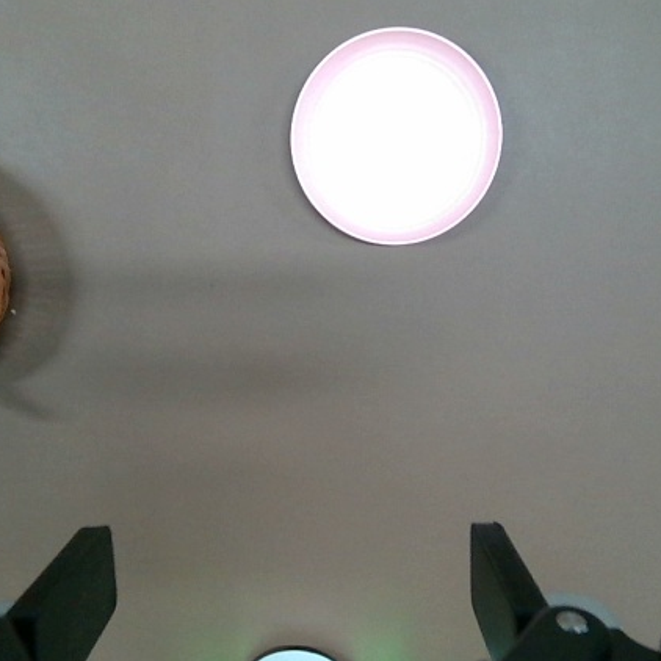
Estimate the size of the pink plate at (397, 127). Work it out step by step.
Physical size ≈ 19.4 cm
Edges: (397, 28), (397, 243)
Size in pixels = 243 - 28 = 215 px
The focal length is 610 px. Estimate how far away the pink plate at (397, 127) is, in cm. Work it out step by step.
Depth = focal length * physical size / size in pixels = 610 * 19.4 / 215 = 55.0 cm
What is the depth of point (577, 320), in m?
0.61
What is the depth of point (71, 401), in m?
0.66
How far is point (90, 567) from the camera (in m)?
0.13
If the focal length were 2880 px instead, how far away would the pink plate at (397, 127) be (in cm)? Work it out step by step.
Depth = focal length * physical size / size in pixels = 2880 * 19.4 / 215 = 259.9 cm
